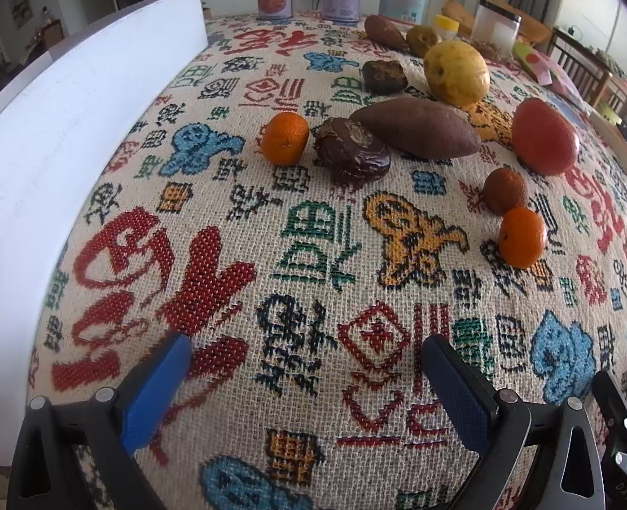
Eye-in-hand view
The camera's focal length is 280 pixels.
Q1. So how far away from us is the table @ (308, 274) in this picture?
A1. 12.9 cm

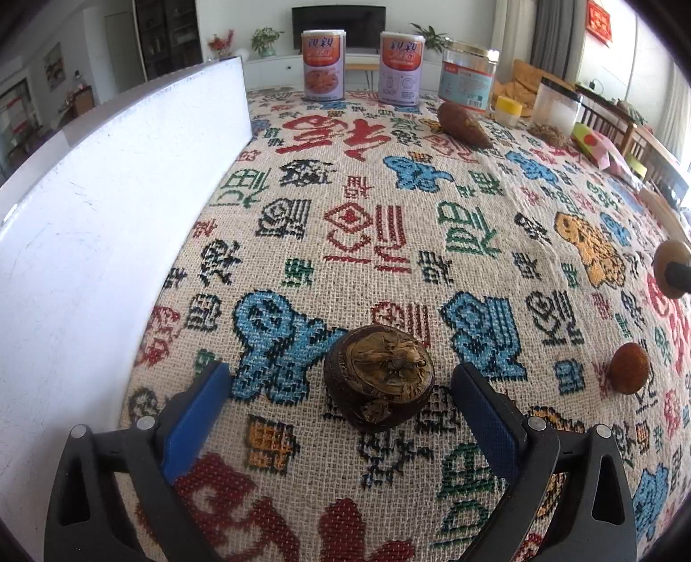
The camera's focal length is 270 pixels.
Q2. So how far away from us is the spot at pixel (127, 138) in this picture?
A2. 8.9 cm

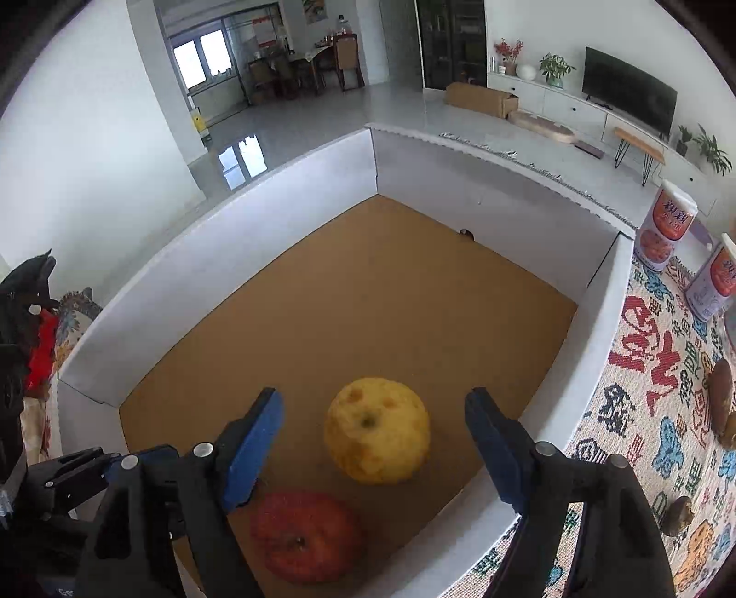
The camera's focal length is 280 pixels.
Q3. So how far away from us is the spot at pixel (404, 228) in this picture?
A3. 30.5 cm

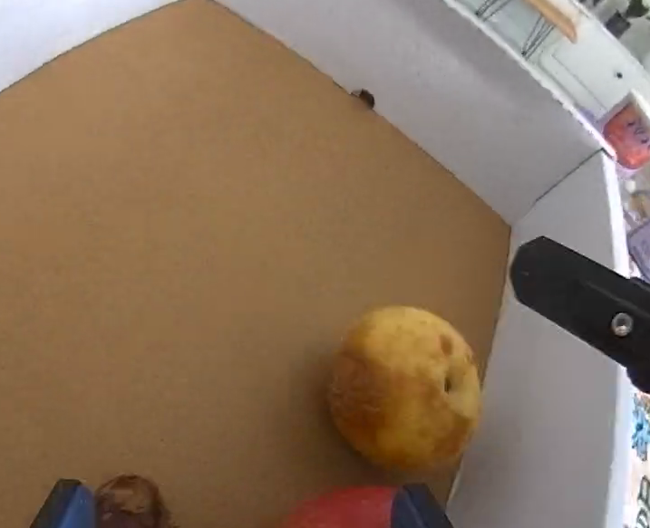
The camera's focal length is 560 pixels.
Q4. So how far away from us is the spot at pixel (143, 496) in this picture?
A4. 15.3 cm

